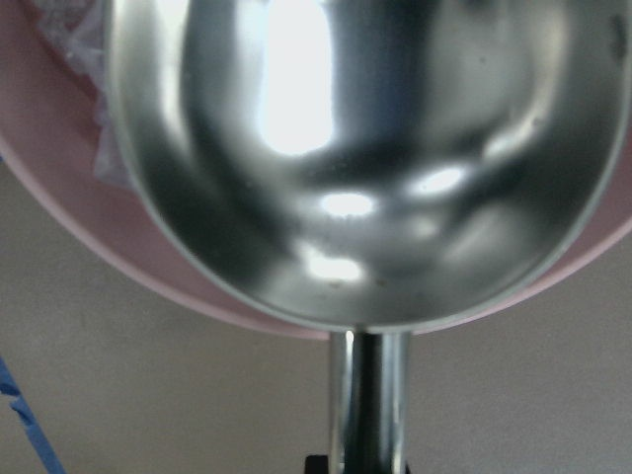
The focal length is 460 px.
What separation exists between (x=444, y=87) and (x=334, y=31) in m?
0.028

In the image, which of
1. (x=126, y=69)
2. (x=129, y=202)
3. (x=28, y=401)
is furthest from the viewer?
(x=28, y=401)

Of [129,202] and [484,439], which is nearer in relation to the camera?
[129,202]

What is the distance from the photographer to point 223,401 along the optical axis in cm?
25.3

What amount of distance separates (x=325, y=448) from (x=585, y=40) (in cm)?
23.8

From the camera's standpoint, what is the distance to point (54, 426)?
0.260 meters

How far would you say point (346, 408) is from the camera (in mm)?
103

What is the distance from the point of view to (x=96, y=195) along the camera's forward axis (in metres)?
0.144

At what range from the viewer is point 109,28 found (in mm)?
98

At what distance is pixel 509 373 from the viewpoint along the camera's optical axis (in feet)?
0.804

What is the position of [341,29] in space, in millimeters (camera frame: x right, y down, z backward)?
(5, -45, -100)

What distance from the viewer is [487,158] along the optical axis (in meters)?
0.105

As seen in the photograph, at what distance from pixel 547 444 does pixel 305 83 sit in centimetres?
25.6

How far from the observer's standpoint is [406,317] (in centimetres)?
10.1

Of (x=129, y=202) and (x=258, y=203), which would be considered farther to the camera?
(x=129, y=202)

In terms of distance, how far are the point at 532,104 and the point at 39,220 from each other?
0.726ft

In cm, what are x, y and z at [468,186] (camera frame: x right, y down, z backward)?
(3.5, -1.1, -10.6)

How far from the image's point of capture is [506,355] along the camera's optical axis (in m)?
0.242

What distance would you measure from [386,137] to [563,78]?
0.133 ft

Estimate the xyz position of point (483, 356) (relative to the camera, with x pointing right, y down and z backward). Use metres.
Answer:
(0.088, 0.065, -0.242)

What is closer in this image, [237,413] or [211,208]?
[211,208]

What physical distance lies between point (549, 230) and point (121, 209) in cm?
12.3

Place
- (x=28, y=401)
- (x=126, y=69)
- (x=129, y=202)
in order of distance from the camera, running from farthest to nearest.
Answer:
(x=28, y=401)
(x=129, y=202)
(x=126, y=69)
